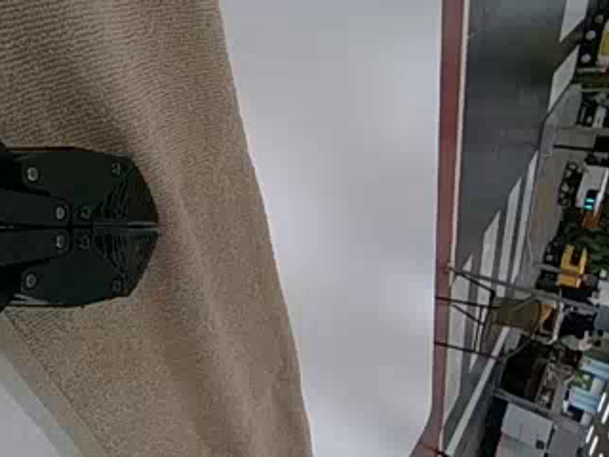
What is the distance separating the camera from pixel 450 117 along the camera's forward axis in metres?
2.87

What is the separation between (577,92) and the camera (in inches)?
274.89

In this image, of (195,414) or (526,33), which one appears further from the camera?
(526,33)

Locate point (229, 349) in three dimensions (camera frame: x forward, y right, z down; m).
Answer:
(0.270, -0.050, 0.079)

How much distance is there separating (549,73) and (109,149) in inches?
243.77

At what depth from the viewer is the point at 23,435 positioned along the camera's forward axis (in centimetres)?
18.7

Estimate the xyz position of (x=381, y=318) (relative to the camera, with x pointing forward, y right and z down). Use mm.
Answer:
(500, 92, 109)

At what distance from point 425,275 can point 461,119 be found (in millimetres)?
2781

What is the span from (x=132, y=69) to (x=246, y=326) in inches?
6.99

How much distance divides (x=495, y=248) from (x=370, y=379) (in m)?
4.74

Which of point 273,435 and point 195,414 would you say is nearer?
point 195,414

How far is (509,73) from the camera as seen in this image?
3773mm

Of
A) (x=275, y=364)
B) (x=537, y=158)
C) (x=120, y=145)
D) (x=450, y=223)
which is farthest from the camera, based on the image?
(x=537, y=158)

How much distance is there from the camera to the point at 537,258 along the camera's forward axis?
7498 millimetres

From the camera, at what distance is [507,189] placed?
181.67 inches

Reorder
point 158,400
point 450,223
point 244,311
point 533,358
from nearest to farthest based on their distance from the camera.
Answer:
point 158,400
point 244,311
point 450,223
point 533,358

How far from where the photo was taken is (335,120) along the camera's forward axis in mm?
332

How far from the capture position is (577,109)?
723.1cm

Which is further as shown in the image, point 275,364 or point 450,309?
point 450,309

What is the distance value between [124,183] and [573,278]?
30.195 feet

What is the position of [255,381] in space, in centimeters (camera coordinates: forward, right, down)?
(30.9, -3.7, 11.5)

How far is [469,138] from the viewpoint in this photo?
326.5cm

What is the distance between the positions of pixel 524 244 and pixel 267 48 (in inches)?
265.52
